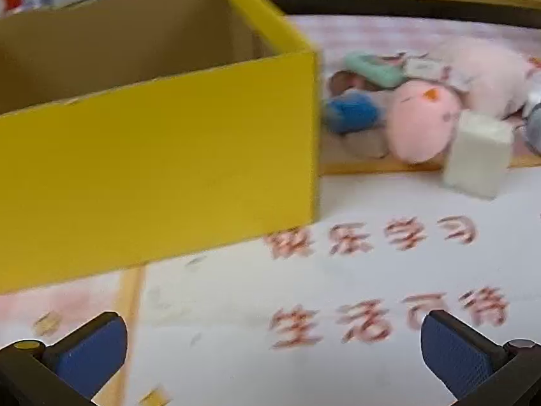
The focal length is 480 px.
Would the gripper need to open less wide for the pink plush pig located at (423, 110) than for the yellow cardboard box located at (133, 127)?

yes

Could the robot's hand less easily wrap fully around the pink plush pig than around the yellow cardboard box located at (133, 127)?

no

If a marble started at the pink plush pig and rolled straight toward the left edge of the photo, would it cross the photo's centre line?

yes

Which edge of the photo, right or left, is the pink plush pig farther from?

left

